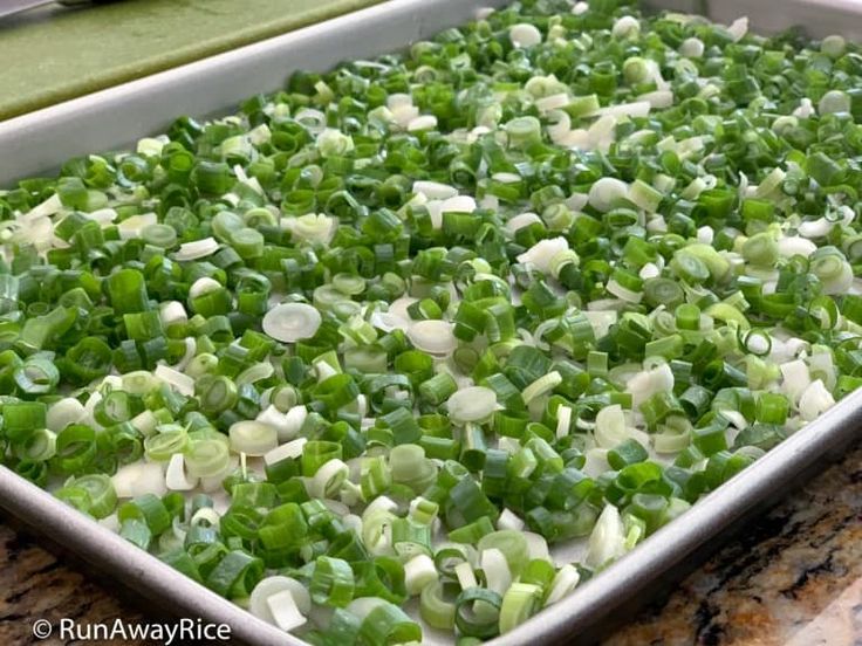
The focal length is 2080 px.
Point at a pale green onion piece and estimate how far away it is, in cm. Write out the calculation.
Position in the image: (606, 538)
Endpoints: (596, 569), (615, 507)
Apparent size = √((615 − 596)² + (569 − 507)²) = 65 px
Physical size ≈ 1.6 cm
Depth = focal length × physical size / apparent size = 2080 × 1.6 / 65 = 51.2 cm
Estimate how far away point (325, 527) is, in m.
0.516
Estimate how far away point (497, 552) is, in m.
0.509
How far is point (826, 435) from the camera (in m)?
0.523
